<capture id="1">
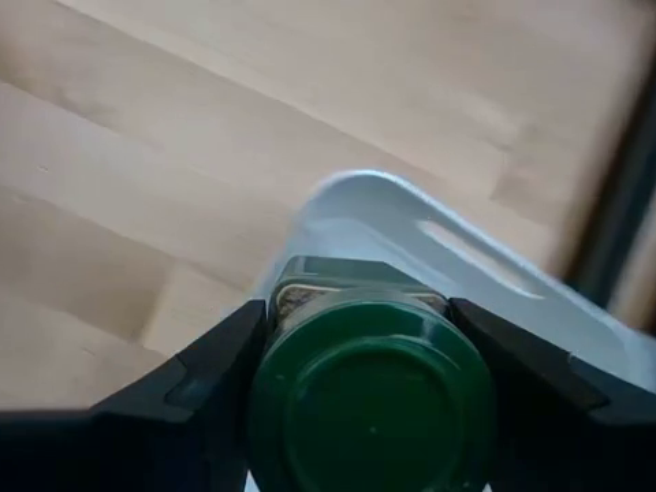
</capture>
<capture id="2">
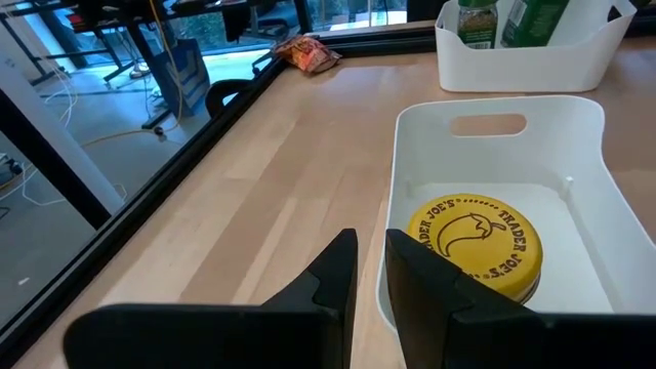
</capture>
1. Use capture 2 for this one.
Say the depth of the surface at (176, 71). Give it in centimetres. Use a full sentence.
The camera is separated from the surface at (176, 71) by 240.5 centimeters.
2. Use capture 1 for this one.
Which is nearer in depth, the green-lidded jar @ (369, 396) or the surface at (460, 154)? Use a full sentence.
Comparing how far the green-lidded jar @ (369, 396) and the surface at (460, 154) are from the camera, the nearer is the green-lidded jar @ (369, 396).
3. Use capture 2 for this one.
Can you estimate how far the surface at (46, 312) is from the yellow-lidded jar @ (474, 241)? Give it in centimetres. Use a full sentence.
The distance separating the yellow-lidded jar @ (474, 241) and the surface at (46, 312) is roughly 33.3 centimeters.
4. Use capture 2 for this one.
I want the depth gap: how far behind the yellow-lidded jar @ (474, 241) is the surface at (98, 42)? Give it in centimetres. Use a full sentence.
Along the optical axis, the surface at (98, 42) lies beyond the yellow-lidded jar @ (474, 241) by 338.7 centimeters.
